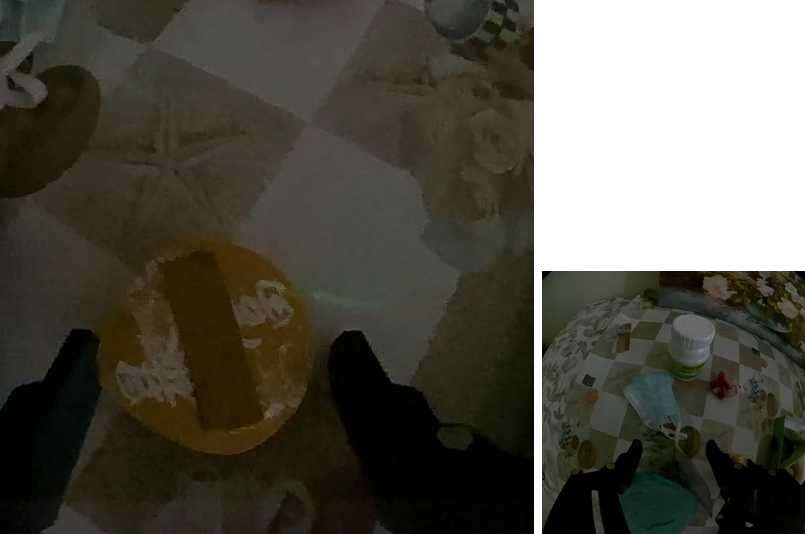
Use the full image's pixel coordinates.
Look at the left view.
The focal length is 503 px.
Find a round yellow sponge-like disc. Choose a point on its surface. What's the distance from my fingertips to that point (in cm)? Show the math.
Where the fingertips would meet: pixel (215, 345), depth ≈ 12.9 cm
Round yellow sponge-like disc: pixel (206, 345), depth ≈ 11.4 cm
Forward = object depth - fingertip depth = 11.4 - 12.9 = -1.5 cm
Right of the fingertips ≈ -0.2 cm
Down from the fingertips ≈ -0.4 cm
Distance = √(forward² + right² + down²) = √((-1.5)² + (-0.2)² + (-0.4)²) = 1.6 cm
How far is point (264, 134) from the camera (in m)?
0.152
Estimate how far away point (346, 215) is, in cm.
14.0
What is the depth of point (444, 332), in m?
0.126
